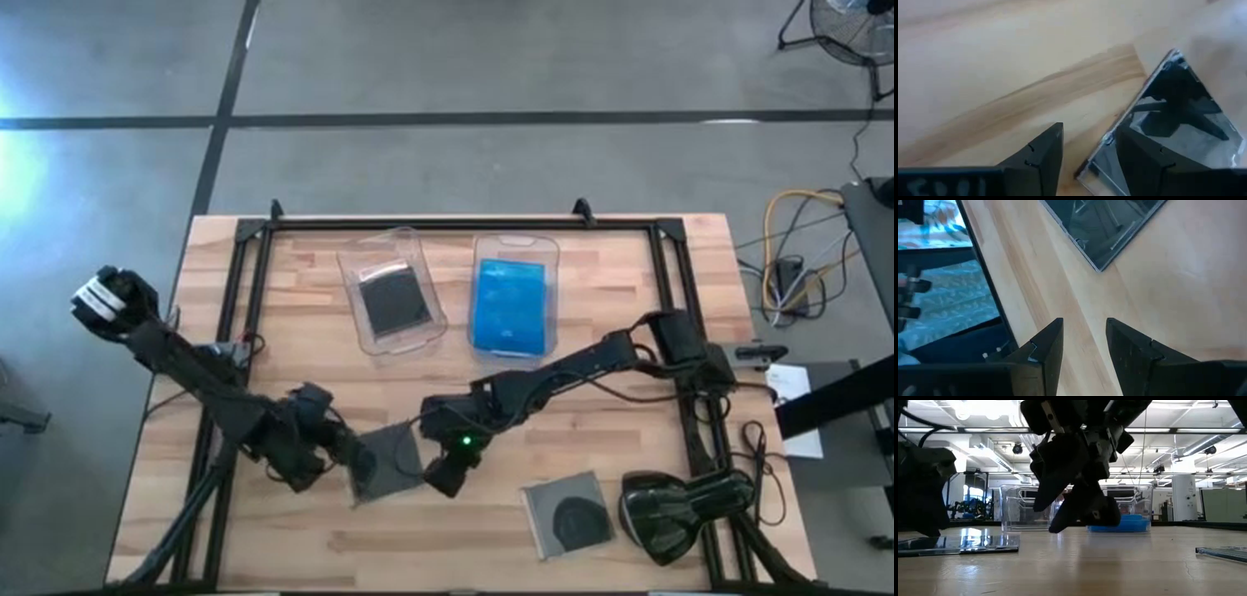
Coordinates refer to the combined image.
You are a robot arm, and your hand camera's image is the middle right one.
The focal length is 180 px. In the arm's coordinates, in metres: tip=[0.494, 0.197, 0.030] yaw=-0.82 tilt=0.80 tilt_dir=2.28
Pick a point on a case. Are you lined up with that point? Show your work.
Case: at (1105, 224)
Spot straight below the gripper: (1115, 315)
Gap right in the image ≈ -0.013 m
Gap up in the image ≈ 0.061 m
Image right, in the arm's axes = (cos(yaw), sin(yaw)) = (cos(-0.82), sin(-0.82)) = (0.682, -0.731)
Image up, in the arm's axes = (-sin(yaw), cos(yaw)) = (0.731, 0.682)
Move = gap right × image right + gap up × image up = -0.013 × (0.682, -0.731) + 0.061 × (0.731, 0.682) = (0.036, 0.051) m
Target = tip + move = (0.494, 0.197) + (0.036, 0.051) = (0.530, 0.248) m
Length of the move = √(0.036² + 0.051²) = 0.062 m
Lined up (within 0.02 m)? 0.062 ≥ 0.02, so no
